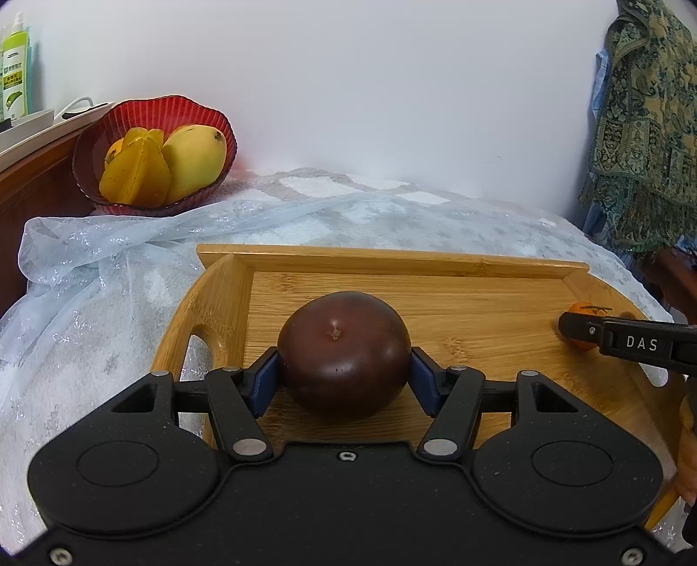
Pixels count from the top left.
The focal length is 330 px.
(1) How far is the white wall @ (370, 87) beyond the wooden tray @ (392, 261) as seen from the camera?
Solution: By about 212 millimeters.
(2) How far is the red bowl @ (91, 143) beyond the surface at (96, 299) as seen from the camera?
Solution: By about 96 millimeters.
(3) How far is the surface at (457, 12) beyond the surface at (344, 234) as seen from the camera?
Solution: By about 59 millimeters.
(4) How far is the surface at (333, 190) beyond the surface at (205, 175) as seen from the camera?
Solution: By about 116 millimeters.
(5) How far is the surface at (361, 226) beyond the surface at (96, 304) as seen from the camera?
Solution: By about 151 millimeters.
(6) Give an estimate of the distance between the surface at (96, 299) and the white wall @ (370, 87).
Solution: Best guess: 477 millimeters.
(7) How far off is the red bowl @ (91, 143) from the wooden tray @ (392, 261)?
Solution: Straight line: 396 millimeters.
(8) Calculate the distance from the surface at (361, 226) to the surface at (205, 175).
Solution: 183 millimeters
